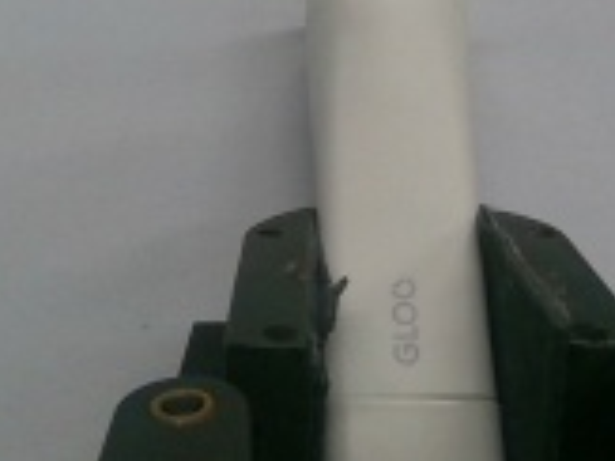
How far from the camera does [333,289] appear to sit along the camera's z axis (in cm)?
8.6

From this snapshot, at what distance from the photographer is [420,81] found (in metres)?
0.096

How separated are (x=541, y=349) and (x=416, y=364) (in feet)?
0.045

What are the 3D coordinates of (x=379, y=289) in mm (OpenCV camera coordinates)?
(7, 6, 85)

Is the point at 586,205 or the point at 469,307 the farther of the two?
the point at 586,205

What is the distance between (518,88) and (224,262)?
6.1 cm

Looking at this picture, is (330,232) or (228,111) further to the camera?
(228,111)

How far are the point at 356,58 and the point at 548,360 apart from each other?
0.143ft

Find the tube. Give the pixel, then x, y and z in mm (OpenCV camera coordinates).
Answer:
(398,194), at (10, -4, 89)

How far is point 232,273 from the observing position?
0.118 m

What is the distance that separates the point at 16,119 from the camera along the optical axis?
130 millimetres

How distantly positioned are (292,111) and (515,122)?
0.122 ft

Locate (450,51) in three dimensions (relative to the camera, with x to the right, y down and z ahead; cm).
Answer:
(1.7, -2.2, 10.0)

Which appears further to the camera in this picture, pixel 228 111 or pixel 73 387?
pixel 228 111

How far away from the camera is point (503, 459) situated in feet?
0.265

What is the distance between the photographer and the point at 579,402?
0.071 metres

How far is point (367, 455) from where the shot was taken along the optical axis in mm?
79

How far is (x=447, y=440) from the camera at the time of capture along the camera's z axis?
0.080 metres
